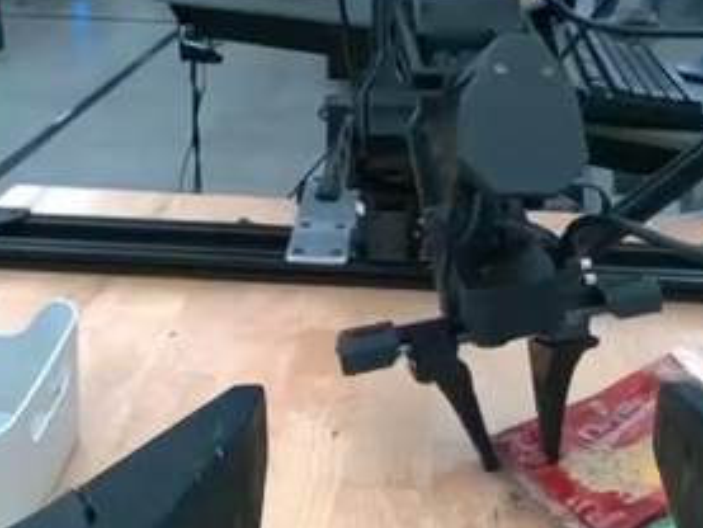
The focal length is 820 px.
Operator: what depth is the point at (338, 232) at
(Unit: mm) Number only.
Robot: 719
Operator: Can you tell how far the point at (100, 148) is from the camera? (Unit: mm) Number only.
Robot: 3207
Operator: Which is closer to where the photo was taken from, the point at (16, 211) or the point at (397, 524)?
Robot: point at (397, 524)
